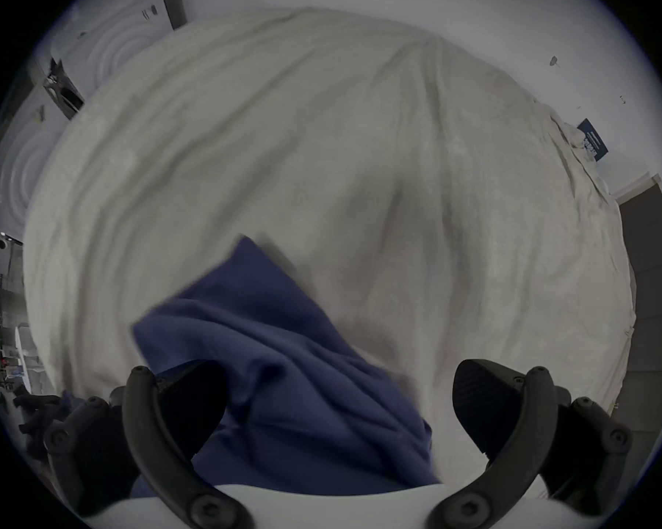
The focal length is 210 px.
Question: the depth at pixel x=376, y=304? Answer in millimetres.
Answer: Approximately 111 mm.

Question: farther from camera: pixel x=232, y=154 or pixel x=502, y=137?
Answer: Pixel x=502, y=137.

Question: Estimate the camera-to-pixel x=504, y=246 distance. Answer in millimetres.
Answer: Approximately 128 mm.

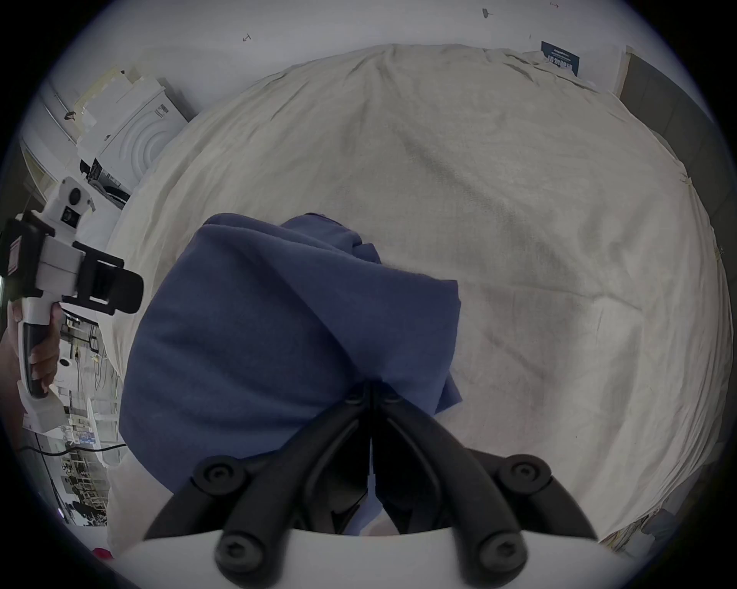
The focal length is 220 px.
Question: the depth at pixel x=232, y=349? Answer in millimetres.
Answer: Approximately 101 mm.

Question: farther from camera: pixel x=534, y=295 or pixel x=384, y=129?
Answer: Pixel x=384, y=129.

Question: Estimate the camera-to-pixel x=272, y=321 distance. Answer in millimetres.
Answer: Approximately 103 mm.

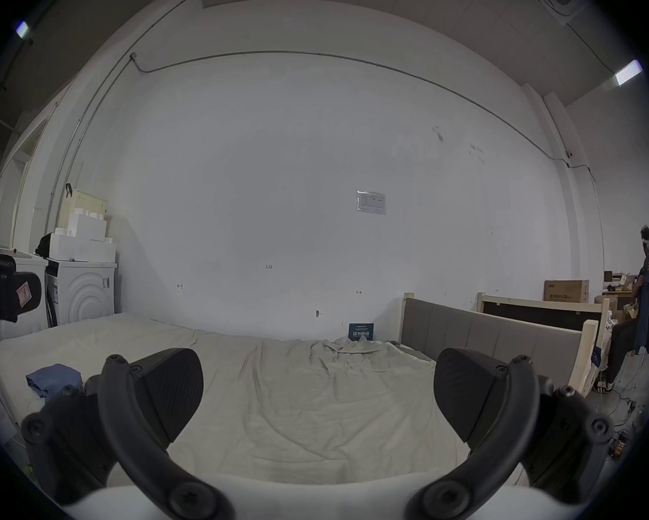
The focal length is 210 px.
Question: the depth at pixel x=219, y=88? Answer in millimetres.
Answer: Approximately 1323 mm.

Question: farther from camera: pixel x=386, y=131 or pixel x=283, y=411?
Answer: Pixel x=386, y=131.

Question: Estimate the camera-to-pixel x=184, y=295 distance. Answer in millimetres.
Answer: Approximately 1226 mm.

